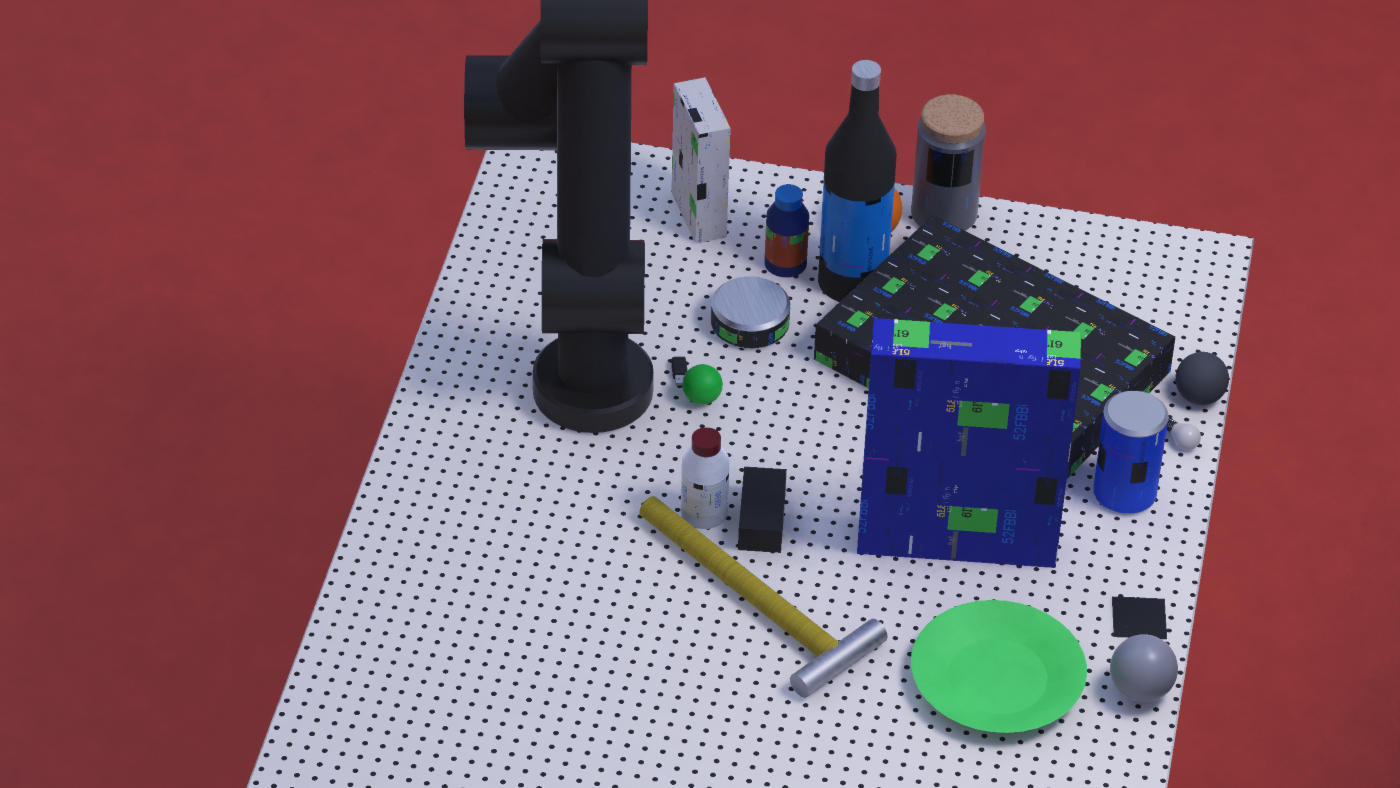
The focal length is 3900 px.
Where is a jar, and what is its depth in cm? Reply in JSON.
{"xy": [948, 161], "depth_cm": 424.4}
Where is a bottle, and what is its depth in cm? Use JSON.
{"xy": [705, 480], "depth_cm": 395.2}
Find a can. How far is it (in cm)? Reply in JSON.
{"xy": [750, 312], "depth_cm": 418.2}
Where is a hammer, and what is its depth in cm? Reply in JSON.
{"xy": [771, 603], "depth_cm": 390.0}
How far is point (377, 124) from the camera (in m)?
5.450
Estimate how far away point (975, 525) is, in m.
3.938
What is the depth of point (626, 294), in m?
3.986
